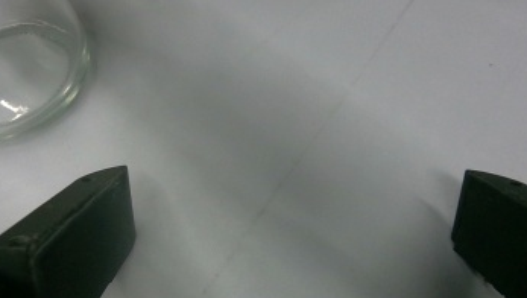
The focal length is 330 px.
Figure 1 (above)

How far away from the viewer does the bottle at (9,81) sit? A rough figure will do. ~0.12 meters
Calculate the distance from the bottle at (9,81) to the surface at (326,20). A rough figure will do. ~0.12 meters
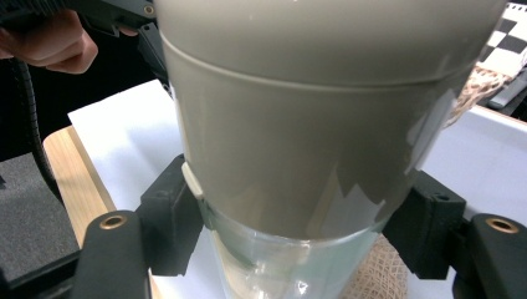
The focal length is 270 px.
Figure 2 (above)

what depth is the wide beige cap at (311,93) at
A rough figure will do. ~0.04 meters
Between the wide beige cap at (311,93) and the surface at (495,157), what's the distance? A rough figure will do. ~0.42 meters
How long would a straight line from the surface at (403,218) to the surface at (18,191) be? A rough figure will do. ~1.59 meters
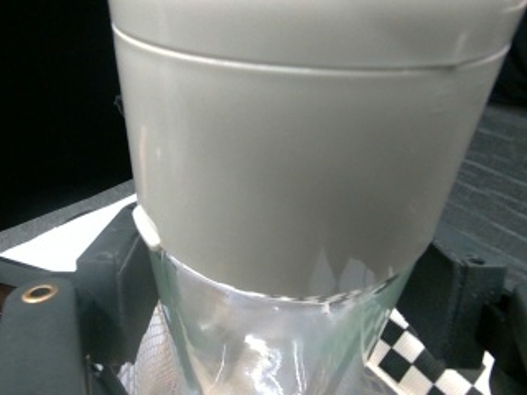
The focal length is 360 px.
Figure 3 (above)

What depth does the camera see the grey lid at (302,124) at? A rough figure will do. ~0.05 meters
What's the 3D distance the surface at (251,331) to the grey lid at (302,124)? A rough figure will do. ~0.05 meters
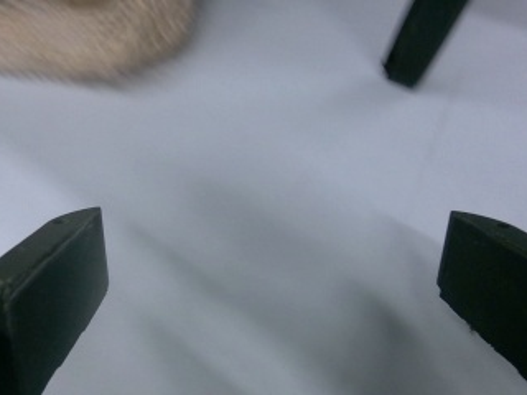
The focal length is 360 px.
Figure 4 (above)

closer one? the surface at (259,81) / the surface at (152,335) The surface at (152,335)
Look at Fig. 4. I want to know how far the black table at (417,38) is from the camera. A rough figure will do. ~0.14 meters
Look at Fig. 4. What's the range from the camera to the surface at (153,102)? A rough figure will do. ~0.14 meters
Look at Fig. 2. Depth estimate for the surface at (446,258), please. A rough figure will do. ~0.07 meters
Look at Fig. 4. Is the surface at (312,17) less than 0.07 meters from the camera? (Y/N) N
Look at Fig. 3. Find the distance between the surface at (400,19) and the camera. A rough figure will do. ~0.04 meters
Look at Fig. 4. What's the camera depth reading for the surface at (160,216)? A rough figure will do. ~0.12 meters
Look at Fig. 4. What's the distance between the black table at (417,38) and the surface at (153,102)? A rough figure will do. ~0.11 meters
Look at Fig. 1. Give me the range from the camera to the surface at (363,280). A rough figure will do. ~0.09 meters
